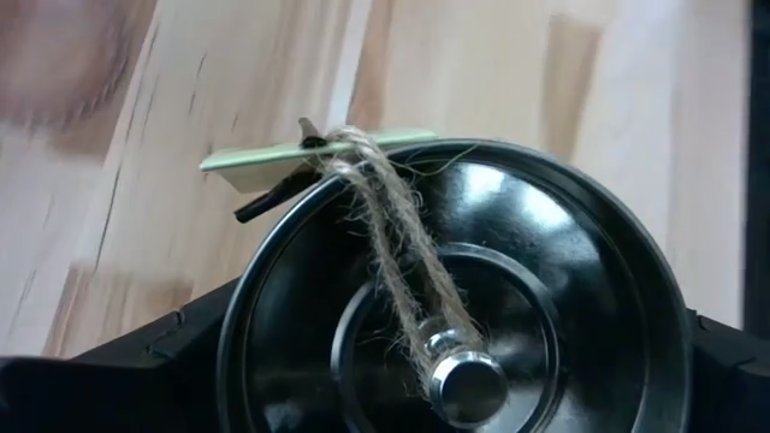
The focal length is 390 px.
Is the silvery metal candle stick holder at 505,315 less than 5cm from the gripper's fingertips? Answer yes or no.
yes
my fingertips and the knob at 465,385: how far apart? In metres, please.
0.049
